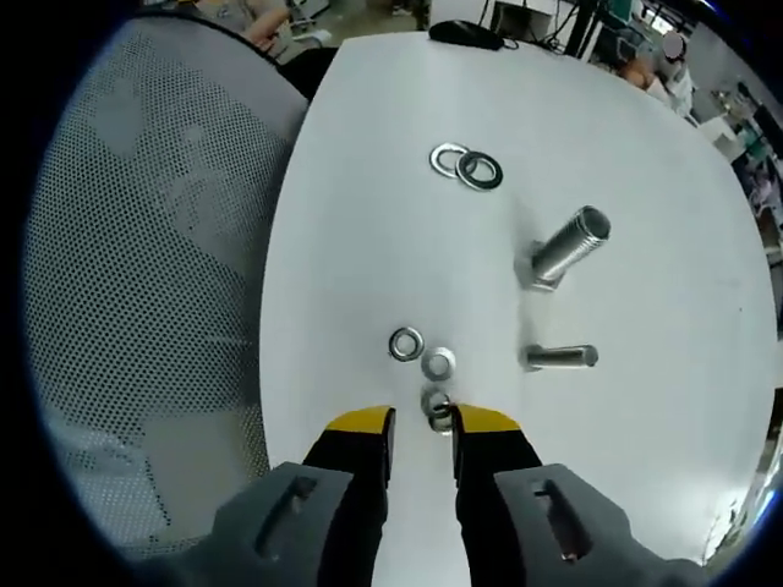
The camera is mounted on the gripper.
- Is the breadth of the small metal washer located at (x=406, y=330) smaller than 30 millimeters?
- yes
